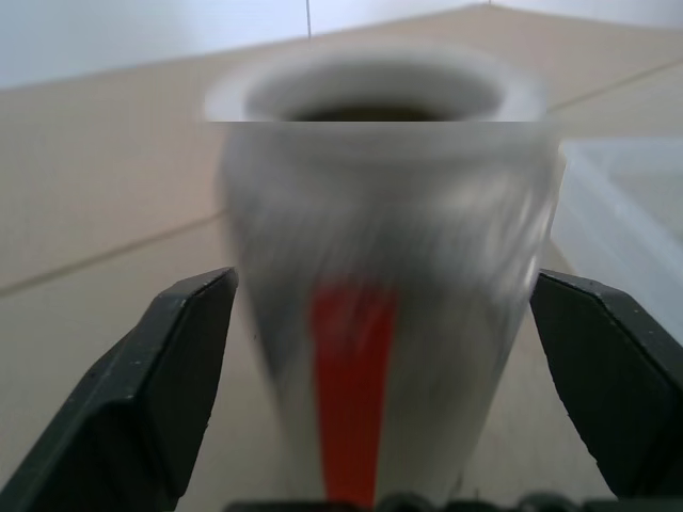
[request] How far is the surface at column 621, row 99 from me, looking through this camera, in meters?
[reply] Somewhere near 0.346 meters.
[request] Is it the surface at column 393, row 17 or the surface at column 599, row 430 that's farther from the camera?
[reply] The more distant is the surface at column 393, row 17.
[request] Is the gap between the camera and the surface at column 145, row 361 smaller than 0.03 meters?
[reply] no
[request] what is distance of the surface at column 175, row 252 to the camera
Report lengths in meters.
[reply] I'd say 0.198 meters.
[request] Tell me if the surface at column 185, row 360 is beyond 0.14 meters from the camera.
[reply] no
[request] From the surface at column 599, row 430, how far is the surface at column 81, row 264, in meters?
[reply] Just about 0.208 meters.
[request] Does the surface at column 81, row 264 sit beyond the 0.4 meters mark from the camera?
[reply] no
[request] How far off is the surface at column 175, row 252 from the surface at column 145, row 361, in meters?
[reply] Roughly 0.145 meters.
